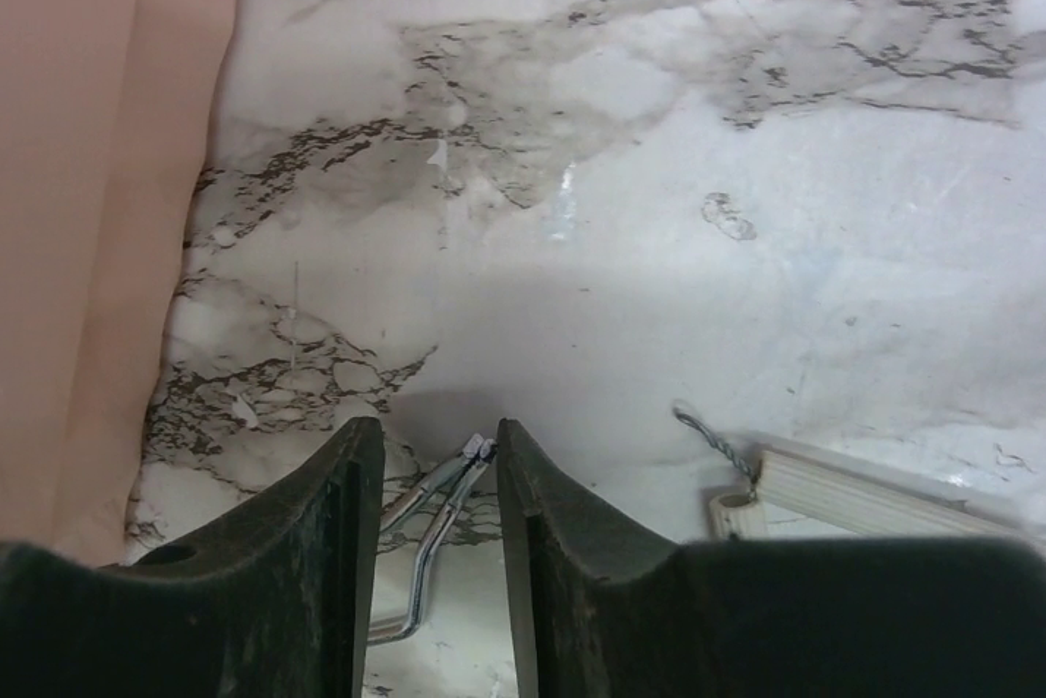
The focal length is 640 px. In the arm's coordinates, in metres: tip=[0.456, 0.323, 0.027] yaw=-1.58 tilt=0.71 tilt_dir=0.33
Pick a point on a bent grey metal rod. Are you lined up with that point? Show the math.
Bent grey metal rod: at (463, 467)
Spot straight below the gripper: (446, 422)
Offset right in the image ≈ 0.004 m
Offset up in the image ≈ -0.012 m
Image right, in the arm's axes = (cos(yaw), sin(yaw)) = (cos(-1.58), sin(-1.58)) = (-0.009, -1.000)
Image up, in the arm's axes = (-sin(yaw), cos(yaw)) = (1.000, -0.009)
Move = offset right × image right + offset up × image up = 0.004 × (-0.009, -1.000) + (-0.012) × (1.000, -0.009) = (-0.012, -0.004) m
Goal = tip + move = (0.456, 0.323) + (-0.012, -0.004) = (0.444, 0.319) m
Distance to move = √((-0.012)² + (-0.004)²) = 0.013 m
Lined up (within 0.02 m)? 0.013 < 0.02, so yes
